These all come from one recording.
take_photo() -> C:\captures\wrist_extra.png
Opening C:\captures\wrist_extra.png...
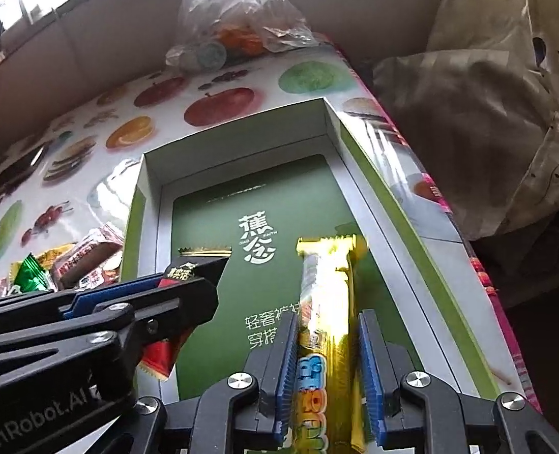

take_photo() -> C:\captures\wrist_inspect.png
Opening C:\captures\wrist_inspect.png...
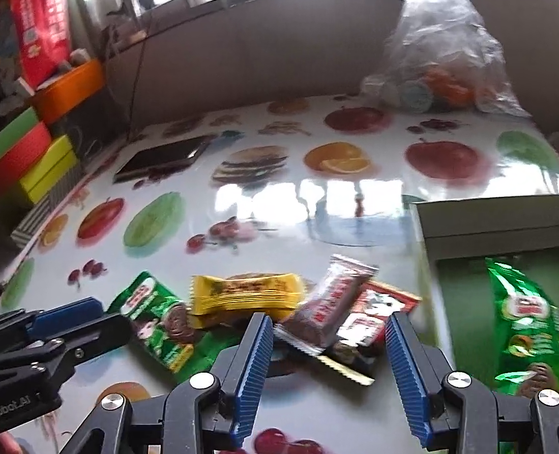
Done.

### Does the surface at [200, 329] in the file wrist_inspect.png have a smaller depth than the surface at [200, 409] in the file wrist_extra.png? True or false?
False

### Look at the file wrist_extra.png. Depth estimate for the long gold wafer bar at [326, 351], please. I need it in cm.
~10.4 centimetres

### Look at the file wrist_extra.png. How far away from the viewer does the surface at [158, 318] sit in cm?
~9.8 centimetres

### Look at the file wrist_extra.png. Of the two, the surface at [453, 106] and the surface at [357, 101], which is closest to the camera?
The surface at [357, 101]

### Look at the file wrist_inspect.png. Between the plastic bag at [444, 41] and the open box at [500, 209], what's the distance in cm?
~25.3 centimetres

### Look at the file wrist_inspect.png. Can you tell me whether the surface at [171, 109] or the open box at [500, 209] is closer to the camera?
The open box at [500, 209]

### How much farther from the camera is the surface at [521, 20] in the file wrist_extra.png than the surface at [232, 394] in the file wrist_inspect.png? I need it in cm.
23.9 centimetres

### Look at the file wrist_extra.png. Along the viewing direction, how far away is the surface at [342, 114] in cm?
~26.9 centimetres

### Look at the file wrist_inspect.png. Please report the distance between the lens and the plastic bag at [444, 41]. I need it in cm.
~30.1 centimetres

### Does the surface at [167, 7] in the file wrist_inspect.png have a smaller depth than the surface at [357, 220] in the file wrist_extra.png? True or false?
False

